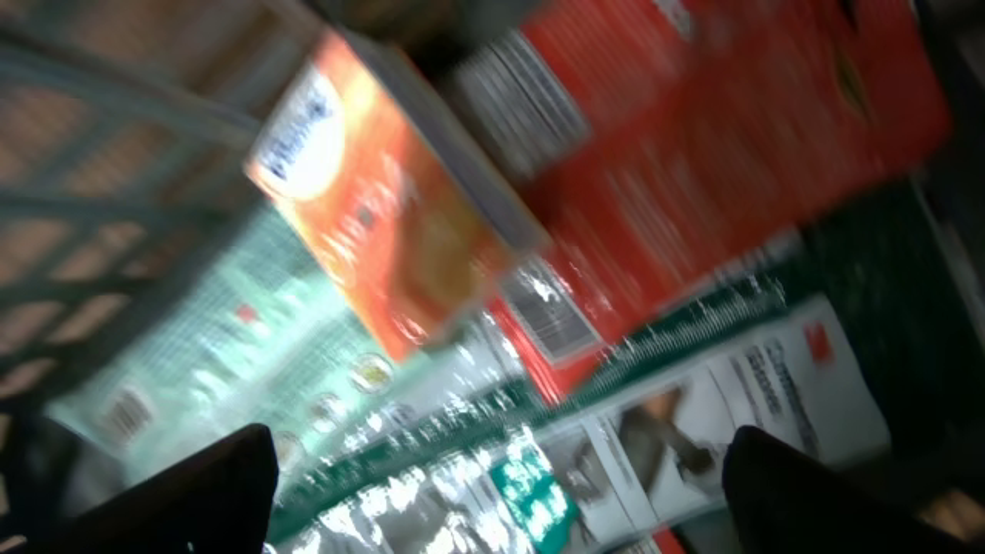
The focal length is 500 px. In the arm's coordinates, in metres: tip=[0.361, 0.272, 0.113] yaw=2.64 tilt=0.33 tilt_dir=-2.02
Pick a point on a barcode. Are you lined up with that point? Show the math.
Barcode: pixel (548, 316)
Where the gripper would land: (497, 348)
Error right in the picture ≈ 0.016 m
Error up in the picture ≈ 0.014 m
Picture right, in the arm's axes = (cos(yaw), sin(yaw)) = (cos(2.64), sin(2.64)) = (-0.877, 0.481)
Picture up, in the arm's axes = (-sin(yaw), cos(yaw)) = (-0.481, -0.877)
Move = error right * picture right + error up * picture up = 0.016 * (-0.877, 0.481) + 0.014 * (-0.481, -0.877) = (-0.021, -0.005) m
New position = tip + move = (0.361, 0.272) + (-0.021, -0.005) = (0.340, 0.267) m
Length of the move = sqrt((-0.021)^2 + (-0.005)^2) = 0.022 m
Lined up (within 0.02 m)? 0.022 >= 0.02, so no
